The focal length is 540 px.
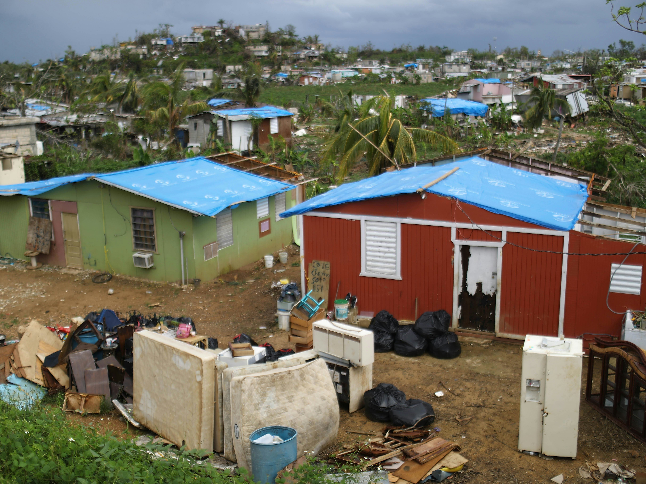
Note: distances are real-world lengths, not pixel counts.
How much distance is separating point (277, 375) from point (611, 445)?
452 centimetres

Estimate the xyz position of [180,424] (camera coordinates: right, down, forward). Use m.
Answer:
(-1.96, 2.50, 7.32)

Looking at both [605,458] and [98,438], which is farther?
[605,458]

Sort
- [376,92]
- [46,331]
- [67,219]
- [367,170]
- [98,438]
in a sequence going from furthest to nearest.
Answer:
[376,92]
[367,170]
[67,219]
[46,331]
[98,438]

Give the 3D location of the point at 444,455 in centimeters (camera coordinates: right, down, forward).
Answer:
(154, 270, 684)

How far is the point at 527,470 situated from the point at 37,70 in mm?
54160

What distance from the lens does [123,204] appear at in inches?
607

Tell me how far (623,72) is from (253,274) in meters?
10.9

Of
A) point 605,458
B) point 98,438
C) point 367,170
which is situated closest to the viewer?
point 98,438

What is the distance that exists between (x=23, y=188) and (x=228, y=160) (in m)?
7.71

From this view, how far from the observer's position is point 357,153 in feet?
55.8

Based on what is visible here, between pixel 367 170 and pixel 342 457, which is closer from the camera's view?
pixel 342 457

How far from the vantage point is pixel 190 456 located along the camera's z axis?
5978 millimetres

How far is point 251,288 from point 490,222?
719 centimetres

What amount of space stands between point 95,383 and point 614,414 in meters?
7.85

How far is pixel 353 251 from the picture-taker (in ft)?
39.8

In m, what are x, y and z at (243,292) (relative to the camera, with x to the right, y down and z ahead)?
(-2.20, 1.41, 14.88)

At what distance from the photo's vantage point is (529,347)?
6987 mm

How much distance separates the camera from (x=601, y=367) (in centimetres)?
833

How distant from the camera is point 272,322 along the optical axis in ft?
41.8

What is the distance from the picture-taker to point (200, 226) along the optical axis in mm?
15009

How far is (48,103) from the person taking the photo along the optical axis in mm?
41320

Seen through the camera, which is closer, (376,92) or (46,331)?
(46,331)
